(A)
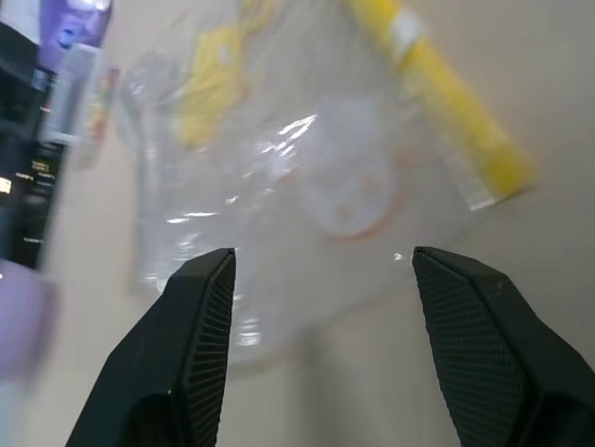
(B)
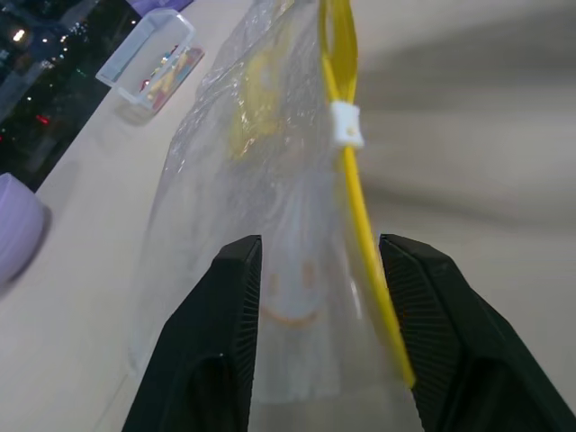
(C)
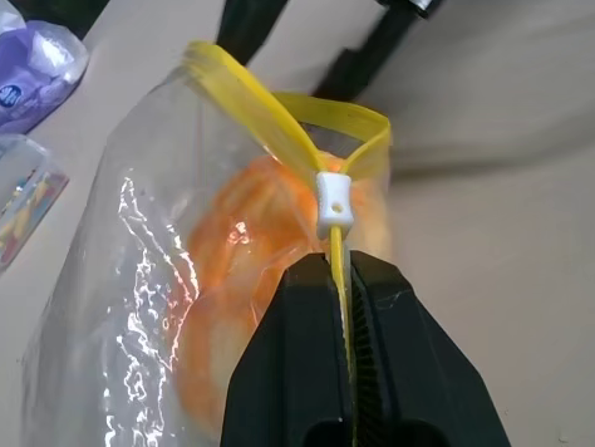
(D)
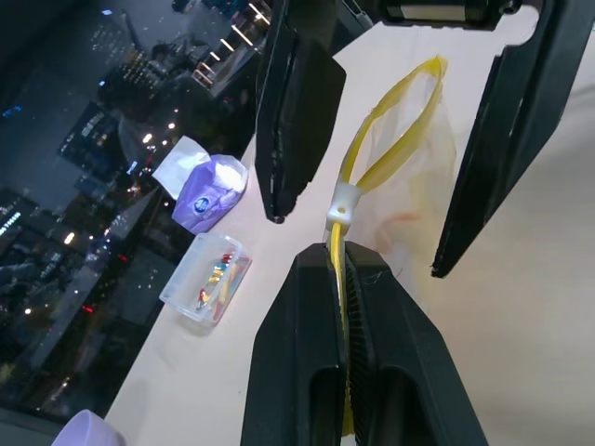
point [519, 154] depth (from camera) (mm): 83
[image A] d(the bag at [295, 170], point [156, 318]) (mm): 90
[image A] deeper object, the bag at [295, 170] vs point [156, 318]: bag at [295, 170]
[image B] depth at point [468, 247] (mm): 116
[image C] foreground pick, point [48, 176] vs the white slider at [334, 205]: white slider at [334, 205]
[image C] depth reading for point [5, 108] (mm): 525
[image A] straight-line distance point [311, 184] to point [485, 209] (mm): 60
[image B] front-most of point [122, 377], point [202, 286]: point [202, 286]
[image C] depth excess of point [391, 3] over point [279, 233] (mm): 36
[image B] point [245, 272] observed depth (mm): 77
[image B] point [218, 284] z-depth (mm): 74
